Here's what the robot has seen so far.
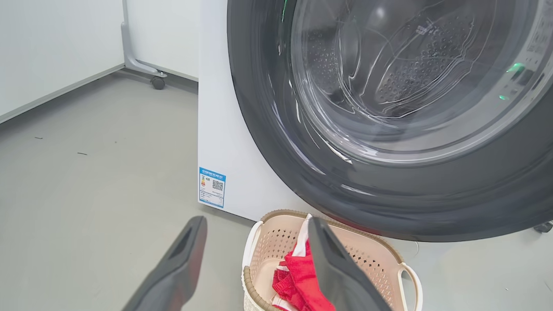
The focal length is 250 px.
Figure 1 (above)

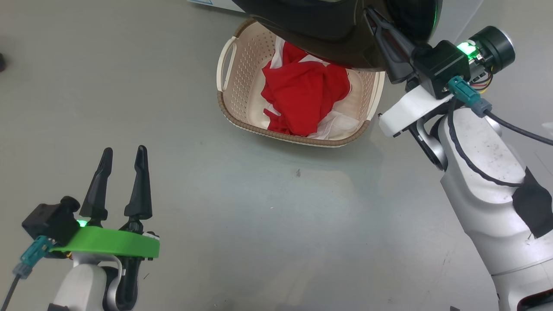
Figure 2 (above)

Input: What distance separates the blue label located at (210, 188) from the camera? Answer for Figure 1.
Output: 592mm
